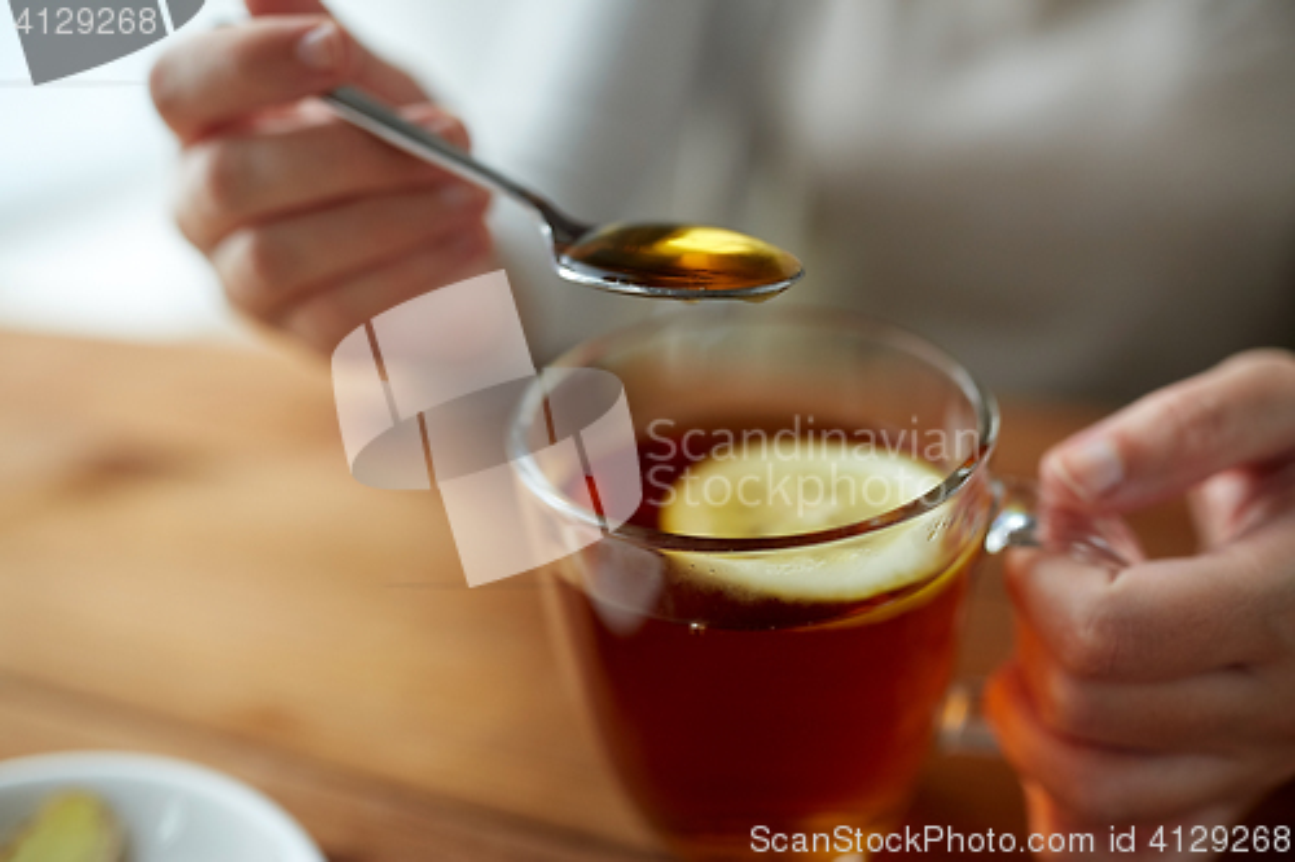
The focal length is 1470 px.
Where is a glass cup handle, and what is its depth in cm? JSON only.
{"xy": [1029, 534], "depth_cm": 27.2}
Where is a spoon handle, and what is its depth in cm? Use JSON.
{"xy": [444, 156], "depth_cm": 28.4}
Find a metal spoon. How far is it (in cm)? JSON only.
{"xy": [604, 244], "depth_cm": 28.4}
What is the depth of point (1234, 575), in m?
0.262
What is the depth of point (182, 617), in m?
0.328
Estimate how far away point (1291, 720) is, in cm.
26.5
